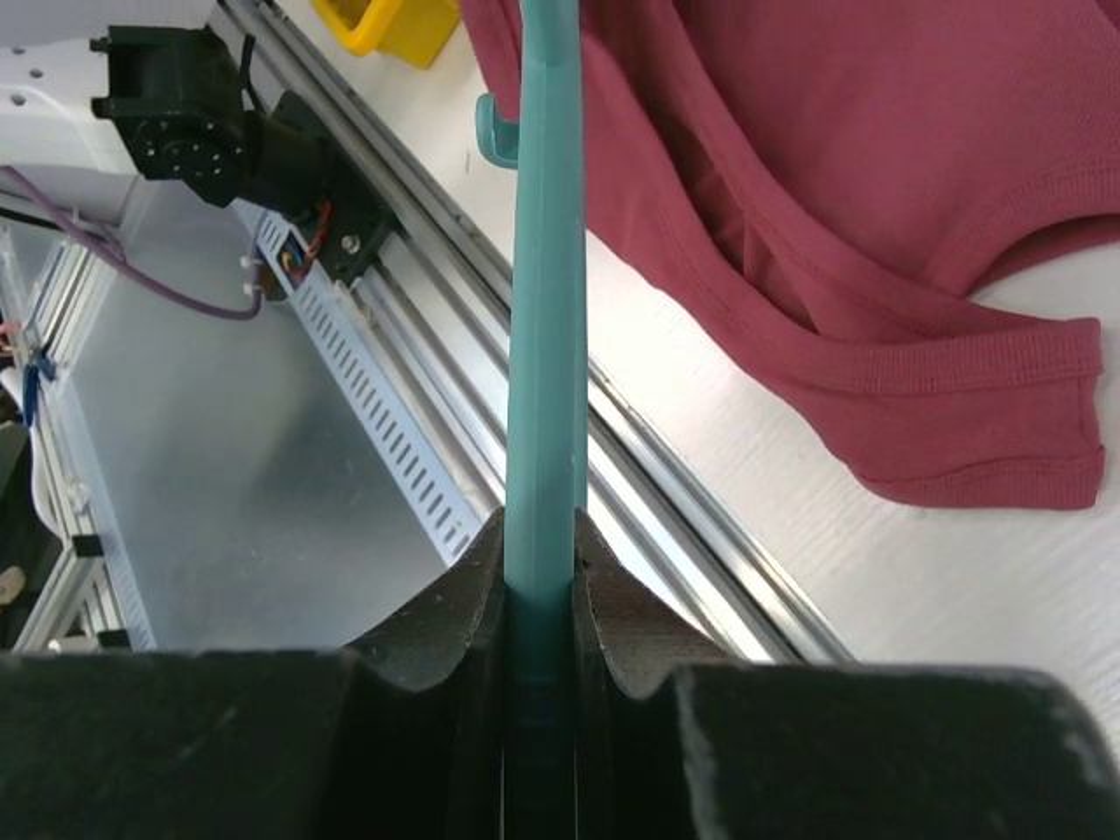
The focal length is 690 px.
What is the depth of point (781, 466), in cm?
30.4
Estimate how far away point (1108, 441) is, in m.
0.235
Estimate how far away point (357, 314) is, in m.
0.489
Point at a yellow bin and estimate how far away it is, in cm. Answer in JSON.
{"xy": [410, 30], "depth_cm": 44.0}
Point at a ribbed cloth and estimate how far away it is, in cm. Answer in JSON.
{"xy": [818, 170], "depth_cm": 29.0}
